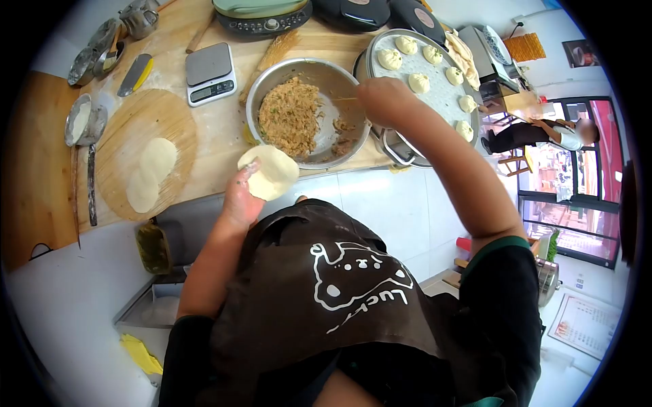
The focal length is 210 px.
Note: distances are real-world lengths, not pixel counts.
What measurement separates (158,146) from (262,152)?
0.992 ft

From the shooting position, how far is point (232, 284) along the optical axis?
208mm

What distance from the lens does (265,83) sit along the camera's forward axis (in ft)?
1.277

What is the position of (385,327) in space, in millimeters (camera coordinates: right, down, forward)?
(52, 88, 136)

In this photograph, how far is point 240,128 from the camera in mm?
459

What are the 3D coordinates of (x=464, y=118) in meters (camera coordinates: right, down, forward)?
(0.506, -0.327, 0.530)

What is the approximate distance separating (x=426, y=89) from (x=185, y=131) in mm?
630

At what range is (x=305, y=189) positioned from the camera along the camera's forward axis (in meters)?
1.349

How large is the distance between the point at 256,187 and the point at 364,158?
29.7 centimetres

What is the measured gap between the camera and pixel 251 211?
1.235ft

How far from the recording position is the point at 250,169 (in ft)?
1.165

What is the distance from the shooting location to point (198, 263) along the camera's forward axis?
12.53 inches

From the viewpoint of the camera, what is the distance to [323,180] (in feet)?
4.479

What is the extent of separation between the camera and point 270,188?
1.324ft

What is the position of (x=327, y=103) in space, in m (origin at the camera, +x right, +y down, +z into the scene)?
(0.027, -0.289, 0.493)

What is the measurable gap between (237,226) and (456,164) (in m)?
0.354

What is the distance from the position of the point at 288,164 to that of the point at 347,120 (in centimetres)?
22.0
